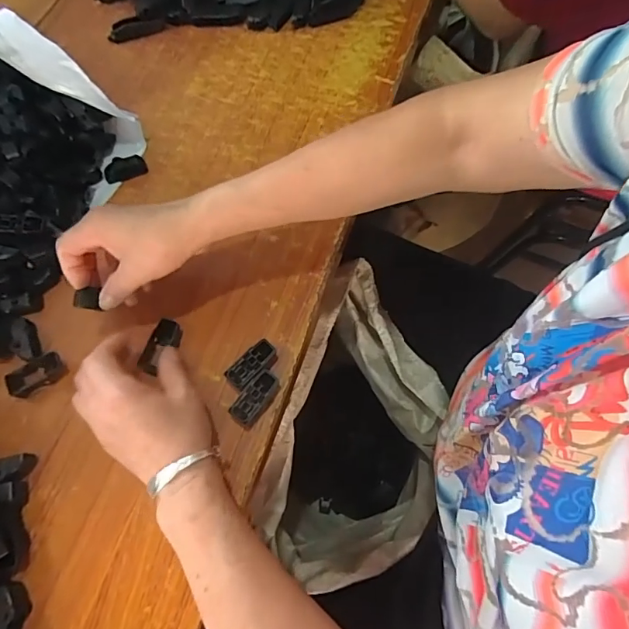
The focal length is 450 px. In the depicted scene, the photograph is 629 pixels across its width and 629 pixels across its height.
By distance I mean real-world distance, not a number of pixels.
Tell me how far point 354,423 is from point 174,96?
0.629 metres

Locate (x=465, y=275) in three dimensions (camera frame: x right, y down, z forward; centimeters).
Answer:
(20.3, -5.2, 59.5)

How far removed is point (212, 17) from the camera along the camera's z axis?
2.005 ft

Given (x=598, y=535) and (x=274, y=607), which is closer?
(x=598, y=535)

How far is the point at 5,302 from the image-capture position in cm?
45.6

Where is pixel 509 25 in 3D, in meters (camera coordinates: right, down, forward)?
(0.245, -0.362, 0.557)

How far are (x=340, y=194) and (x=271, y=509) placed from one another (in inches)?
14.48

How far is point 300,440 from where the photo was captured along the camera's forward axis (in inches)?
33.33

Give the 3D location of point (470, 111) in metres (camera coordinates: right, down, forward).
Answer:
(0.112, -0.146, 0.319)

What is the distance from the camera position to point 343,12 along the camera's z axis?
61.2cm

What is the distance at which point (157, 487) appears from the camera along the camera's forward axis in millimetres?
339

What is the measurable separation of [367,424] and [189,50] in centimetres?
68.3

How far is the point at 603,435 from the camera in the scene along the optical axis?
0.244 meters

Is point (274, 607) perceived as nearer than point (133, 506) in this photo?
Yes

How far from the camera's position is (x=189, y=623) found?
0.358 metres

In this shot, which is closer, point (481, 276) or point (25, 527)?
point (25, 527)

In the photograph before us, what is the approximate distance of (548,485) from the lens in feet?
0.857

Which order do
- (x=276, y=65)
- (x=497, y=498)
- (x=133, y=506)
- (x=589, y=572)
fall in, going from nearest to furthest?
1. (x=589, y=572)
2. (x=497, y=498)
3. (x=133, y=506)
4. (x=276, y=65)

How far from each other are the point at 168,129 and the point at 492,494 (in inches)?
20.28

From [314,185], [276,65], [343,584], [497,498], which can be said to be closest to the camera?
[497,498]

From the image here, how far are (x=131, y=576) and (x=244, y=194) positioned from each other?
0.325 m

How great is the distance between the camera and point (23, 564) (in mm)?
382

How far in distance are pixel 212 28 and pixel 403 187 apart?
1.408 feet
